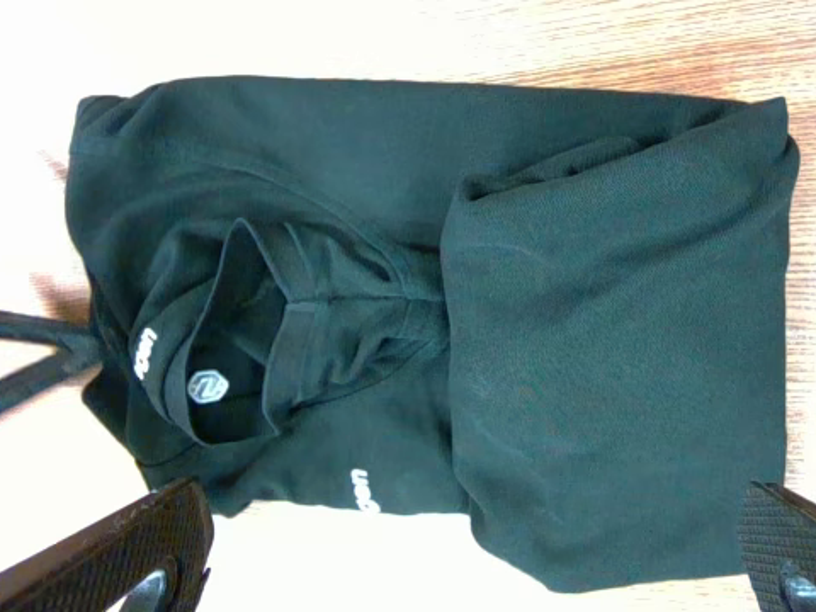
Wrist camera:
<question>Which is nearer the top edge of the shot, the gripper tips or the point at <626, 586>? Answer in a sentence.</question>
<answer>The gripper tips are nearer the top of the shot than the point at <626, 586>.</answer>
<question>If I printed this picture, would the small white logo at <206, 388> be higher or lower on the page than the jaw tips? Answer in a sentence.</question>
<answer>In the picture, the small white logo at <206, 388> appears higher than the jaw tips.</answer>
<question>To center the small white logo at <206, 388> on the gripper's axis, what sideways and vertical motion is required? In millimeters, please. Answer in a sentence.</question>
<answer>The gripper should go 136 millimeters to the left and 76 millimeters down.</answer>
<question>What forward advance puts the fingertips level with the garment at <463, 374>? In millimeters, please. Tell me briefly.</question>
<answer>Approximately 120 millimeters.</answer>
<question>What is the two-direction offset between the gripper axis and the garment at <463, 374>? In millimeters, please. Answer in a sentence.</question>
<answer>Aligning the claw with the garment at <463, 374> in the end effector's frame takes 10 millimeters to the left and 48 millimeters down.</answer>
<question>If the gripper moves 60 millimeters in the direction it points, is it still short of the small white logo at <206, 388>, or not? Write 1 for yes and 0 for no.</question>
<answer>1</answer>
